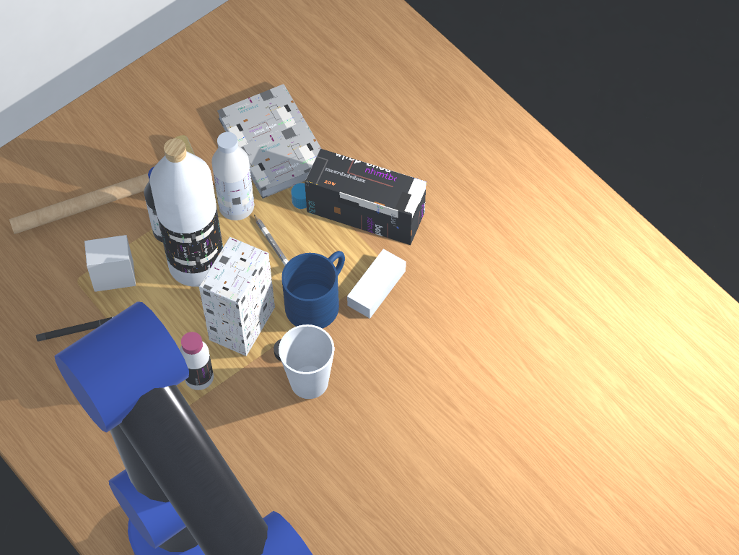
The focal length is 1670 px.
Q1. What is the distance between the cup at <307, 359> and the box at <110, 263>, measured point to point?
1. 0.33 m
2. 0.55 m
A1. 1. 0.33 m

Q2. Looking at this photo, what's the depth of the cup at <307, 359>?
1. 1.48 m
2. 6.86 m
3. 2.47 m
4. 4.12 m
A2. 3. 2.47 m

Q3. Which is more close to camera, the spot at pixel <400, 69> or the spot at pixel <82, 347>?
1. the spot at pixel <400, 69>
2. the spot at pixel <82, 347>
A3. 2. the spot at pixel <82, 347>

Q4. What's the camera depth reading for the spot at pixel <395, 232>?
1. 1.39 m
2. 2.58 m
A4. 2. 2.58 m

